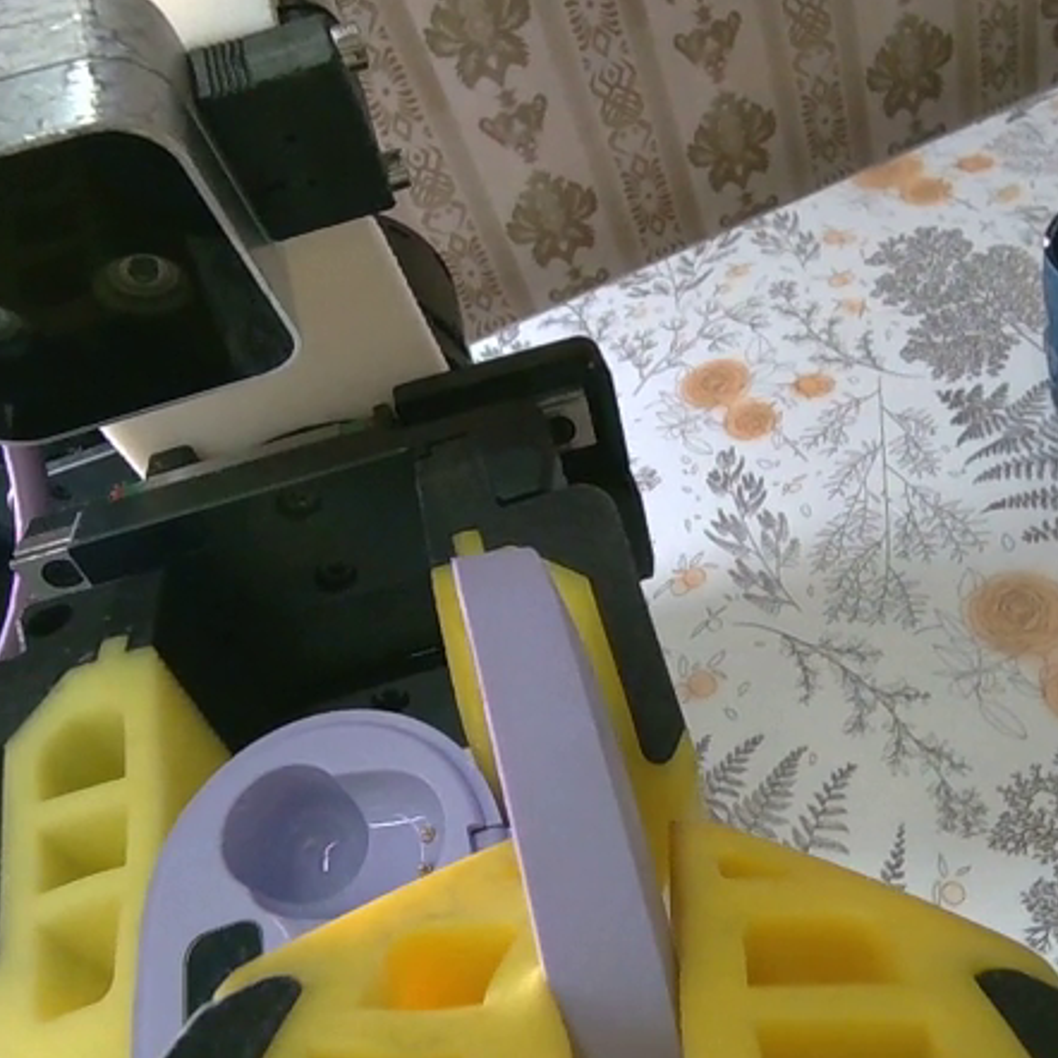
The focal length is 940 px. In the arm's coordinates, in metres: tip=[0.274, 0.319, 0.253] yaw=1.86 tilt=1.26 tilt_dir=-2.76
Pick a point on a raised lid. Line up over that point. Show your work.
Raised lid: at (558, 774)
Where the gripper would land: (636, 867)
Gap right in the picture ≈ 0.000 m
Gap up in the picture ≈ -0.005 m (measured parallel to the ground, though from here the point appears above the landing spot)
Picture right, in the arm's axes = (cos(yaw), sin(yaw)) = (cos(1.86), sin(1.86)) = (-0.285, 0.958)
Picture up, in the arm's axes = (-sin(yaw), cos(yaw)) = (-0.958, -0.285)
Move = gap right · picture right + gap up · picture up = 0.000 · (-0.285, 0.958) + (-0.005) · (-0.958, -0.285) = (0.005, 0.001) m
New position = tip + move = (0.274, 0.319) + (0.005, 0.001) = (0.279, 0.320) m
Length of the move = √(0.005² + 0.001²) = 0.005 m
Lined up already (within 0.02 m)? 0.005 < 0.02, so yes
